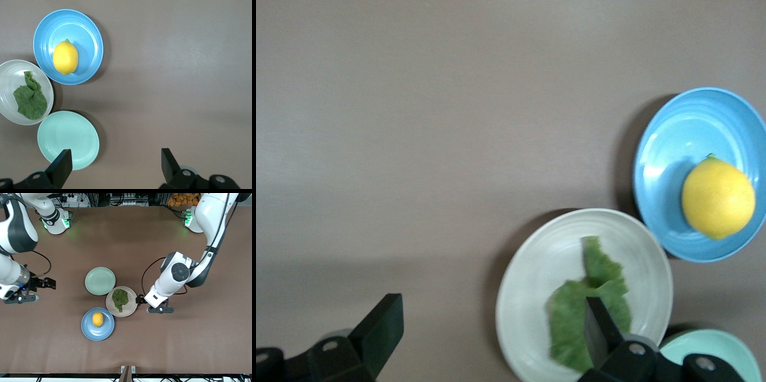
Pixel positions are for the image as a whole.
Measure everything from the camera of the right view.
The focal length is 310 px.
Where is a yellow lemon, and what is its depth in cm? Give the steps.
Position in the image: (718, 197)
Endpoints: (698, 231), (736, 168)
Size in the image = sqrt((736 - 698)^2 + (231 - 168)^2) = 74 px
Physical size ≈ 7.6 cm
Depth = focal length * physical size / size in the image = 310 * 7.6 / 74 = 31.8 cm
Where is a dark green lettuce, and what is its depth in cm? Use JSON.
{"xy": [568, 322], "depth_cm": 32.0}
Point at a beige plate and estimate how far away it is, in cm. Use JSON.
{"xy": [535, 286], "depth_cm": 31.8}
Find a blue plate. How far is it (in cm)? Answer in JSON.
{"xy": [662, 159], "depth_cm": 35.2}
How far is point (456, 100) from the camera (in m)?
0.295
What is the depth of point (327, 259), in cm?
27.1
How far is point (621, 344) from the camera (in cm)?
10.8
